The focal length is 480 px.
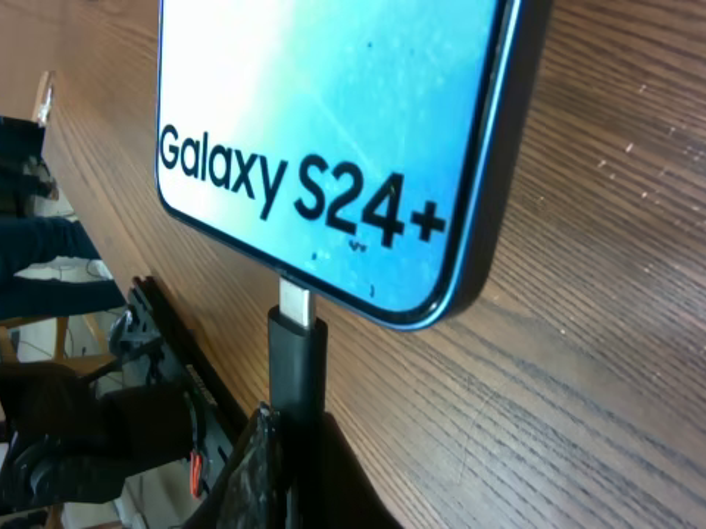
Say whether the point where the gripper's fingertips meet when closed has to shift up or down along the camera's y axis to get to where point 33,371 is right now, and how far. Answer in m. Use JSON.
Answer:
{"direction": "down", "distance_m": 0.035}

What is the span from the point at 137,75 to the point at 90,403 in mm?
348

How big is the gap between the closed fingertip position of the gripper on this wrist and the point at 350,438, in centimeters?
21.8

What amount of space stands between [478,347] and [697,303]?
90mm

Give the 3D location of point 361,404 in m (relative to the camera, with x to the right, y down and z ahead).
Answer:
(0.004, 0.086, 0.294)

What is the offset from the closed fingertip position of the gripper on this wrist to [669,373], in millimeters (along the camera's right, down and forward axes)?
(130, 7, 100)

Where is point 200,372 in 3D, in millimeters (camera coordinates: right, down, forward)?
(-125, 88, 380)

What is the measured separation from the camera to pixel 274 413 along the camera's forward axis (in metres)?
0.089

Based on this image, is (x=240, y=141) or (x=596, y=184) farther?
(x=596, y=184)

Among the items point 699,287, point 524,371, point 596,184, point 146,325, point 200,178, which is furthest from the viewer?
point 146,325

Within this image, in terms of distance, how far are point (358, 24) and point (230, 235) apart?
0.041 metres

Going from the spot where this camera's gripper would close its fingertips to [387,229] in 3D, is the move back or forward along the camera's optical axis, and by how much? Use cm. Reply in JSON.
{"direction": "back", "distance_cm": 3.1}

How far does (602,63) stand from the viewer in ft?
0.676

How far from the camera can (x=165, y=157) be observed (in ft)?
0.305

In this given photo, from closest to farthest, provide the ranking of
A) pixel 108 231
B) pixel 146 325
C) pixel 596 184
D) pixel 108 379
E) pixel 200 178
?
pixel 200 178 < pixel 596 184 < pixel 108 379 < pixel 146 325 < pixel 108 231

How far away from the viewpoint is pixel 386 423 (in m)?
0.282

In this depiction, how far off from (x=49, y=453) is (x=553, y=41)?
34.2 cm

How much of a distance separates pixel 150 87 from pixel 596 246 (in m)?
0.430

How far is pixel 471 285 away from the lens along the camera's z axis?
63 mm

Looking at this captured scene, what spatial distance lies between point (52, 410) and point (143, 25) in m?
0.389

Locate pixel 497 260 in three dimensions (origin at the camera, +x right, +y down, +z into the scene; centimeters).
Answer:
(6.9, -0.2, 23.7)

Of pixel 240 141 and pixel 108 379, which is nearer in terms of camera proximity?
pixel 240 141

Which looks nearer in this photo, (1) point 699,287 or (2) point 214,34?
(2) point 214,34

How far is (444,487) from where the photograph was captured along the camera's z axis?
25.8 centimetres

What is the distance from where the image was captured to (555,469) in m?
0.222

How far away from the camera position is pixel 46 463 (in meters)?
0.262

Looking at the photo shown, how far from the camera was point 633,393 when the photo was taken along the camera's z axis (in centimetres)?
20.2
